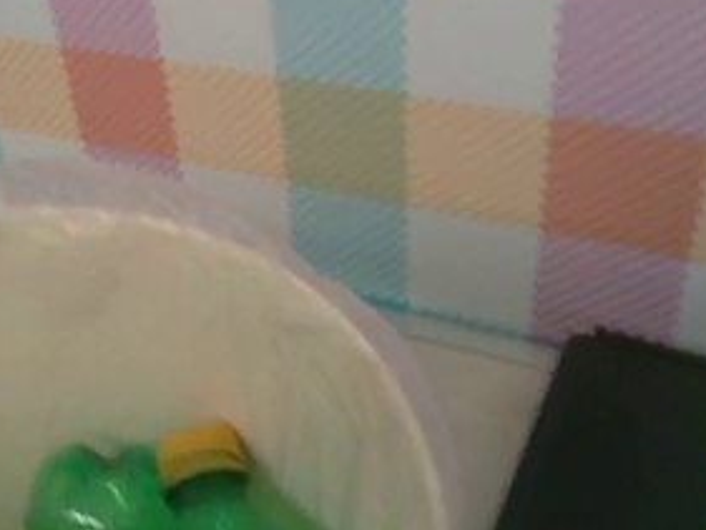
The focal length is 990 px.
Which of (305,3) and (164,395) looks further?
(305,3)

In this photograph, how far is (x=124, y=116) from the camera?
2.344 feet

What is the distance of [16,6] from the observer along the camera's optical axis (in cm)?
67.9

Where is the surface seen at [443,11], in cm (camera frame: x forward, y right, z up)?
(57.1, 5.1, 14.6)

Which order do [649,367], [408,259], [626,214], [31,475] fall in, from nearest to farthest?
[31,475]
[649,367]
[626,214]
[408,259]

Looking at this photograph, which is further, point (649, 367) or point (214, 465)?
point (649, 367)

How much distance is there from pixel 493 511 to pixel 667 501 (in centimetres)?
10.5

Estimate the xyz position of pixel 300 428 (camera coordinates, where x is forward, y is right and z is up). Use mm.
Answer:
(336, -19, -54)

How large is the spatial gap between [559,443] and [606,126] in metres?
0.180

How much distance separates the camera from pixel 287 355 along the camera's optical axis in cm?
31.6

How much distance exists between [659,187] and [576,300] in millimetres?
106

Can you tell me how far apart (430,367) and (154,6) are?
0.301 meters

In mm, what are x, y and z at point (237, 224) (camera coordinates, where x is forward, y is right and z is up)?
(319, -38, 13)

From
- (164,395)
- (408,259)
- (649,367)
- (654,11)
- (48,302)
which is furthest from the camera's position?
(408,259)

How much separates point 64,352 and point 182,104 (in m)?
0.354

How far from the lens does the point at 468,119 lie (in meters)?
0.615

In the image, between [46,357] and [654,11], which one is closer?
[46,357]

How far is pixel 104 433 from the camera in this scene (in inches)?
15.36

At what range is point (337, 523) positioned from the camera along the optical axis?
1.109 ft

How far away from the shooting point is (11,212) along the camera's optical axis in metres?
0.325

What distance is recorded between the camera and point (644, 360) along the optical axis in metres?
0.582

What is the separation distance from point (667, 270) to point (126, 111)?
1.246 feet

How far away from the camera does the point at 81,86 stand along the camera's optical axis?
0.709 metres
